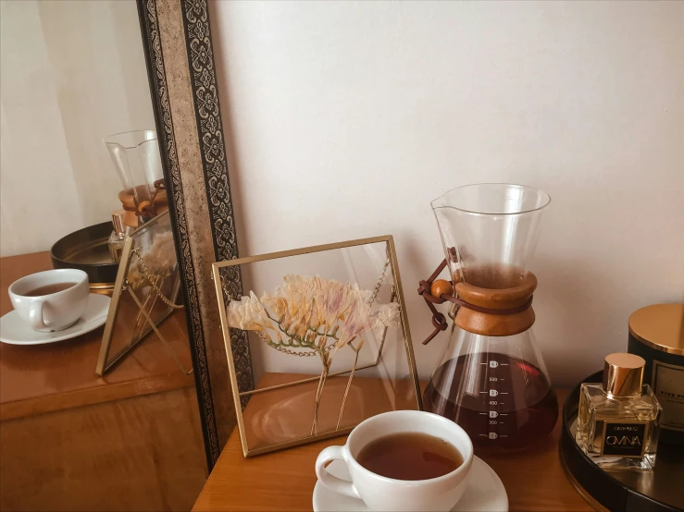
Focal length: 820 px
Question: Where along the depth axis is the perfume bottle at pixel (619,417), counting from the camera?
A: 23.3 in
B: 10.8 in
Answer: A: 23.3 in

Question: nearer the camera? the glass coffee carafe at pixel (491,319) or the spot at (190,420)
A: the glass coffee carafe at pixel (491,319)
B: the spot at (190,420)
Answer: A: the glass coffee carafe at pixel (491,319)

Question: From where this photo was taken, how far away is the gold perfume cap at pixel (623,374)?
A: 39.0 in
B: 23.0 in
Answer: B: 23.0 in

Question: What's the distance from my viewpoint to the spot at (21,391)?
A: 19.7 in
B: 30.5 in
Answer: B: 30.5 in

